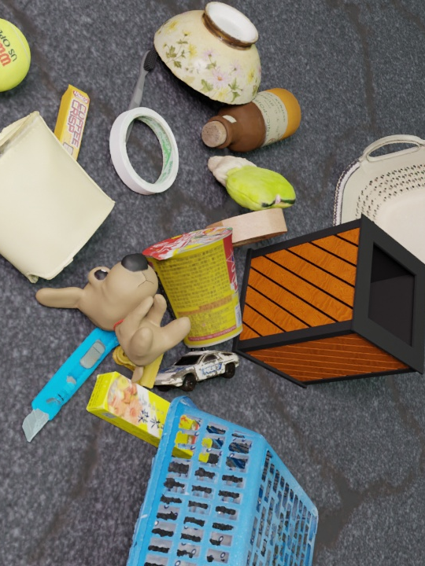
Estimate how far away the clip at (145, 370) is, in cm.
74.2
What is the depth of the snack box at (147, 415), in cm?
73.6
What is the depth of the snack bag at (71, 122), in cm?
73.8
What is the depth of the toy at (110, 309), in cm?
68.7
